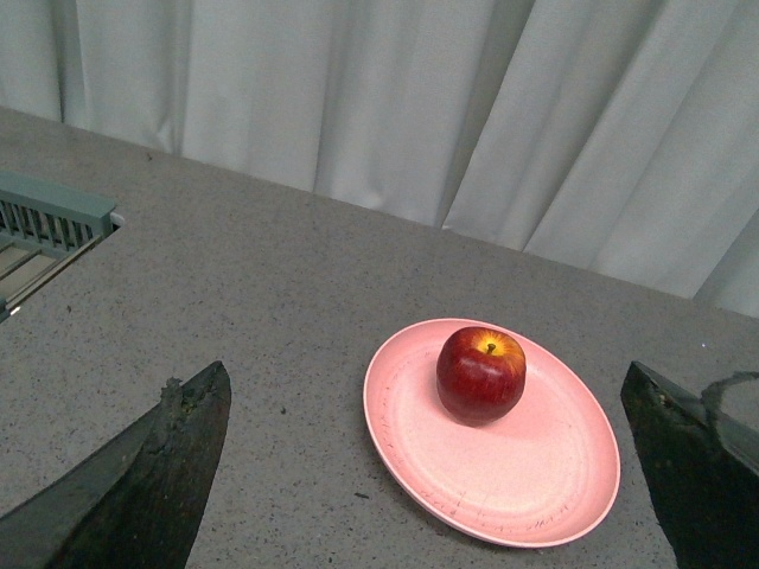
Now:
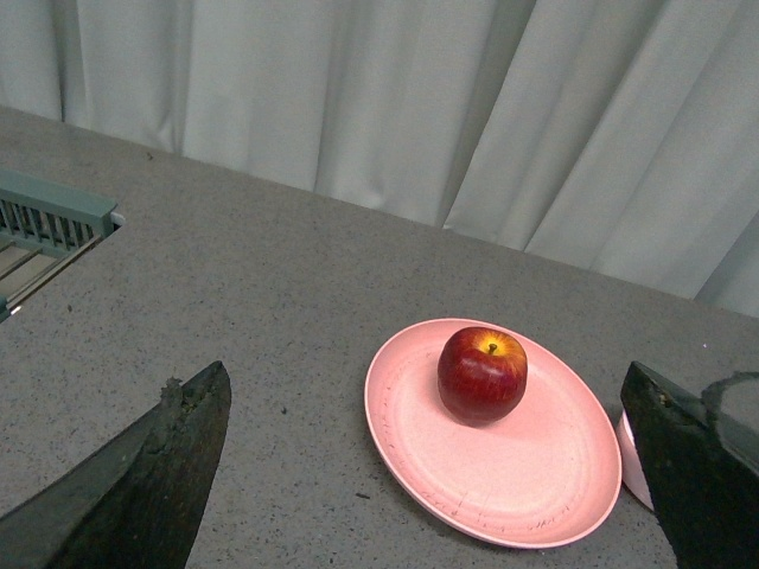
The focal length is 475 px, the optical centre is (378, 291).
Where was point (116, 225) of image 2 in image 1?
[116, 226]
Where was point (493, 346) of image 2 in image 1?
[492, 346]
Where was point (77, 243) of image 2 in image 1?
[77, 244]
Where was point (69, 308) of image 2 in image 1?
[68, 309]
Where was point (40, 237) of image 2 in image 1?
[40, 238]
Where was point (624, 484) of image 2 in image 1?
[622, 483]
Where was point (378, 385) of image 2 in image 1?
[377, 385]
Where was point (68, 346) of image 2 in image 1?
[67, 347]
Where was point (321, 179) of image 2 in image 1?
[321, 179]
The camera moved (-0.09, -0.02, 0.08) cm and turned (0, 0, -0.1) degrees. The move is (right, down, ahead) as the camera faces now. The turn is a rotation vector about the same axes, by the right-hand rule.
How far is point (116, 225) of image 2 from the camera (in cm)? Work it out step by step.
Match in image 1: (116, 226)
Lens distortion: small
Corrected for the turn = (116, 226) rotated by (0, 0, 0.1) degrees = (116, 226)
Shift in y = 226 - 225 = 1 px, too small to triangulate
Depth ~ 57.4 cm
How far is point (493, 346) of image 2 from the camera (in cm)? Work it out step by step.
Match in image 1: (492, 346)
Lens distortion: small
Corrected for the turn = (492, 346) rotated by (0, 0, 0.1) degrees = (492, 346)
Shift in x = 492 - 493 = -1 px, too small to triangulate
Depth ~ 39.4 cm
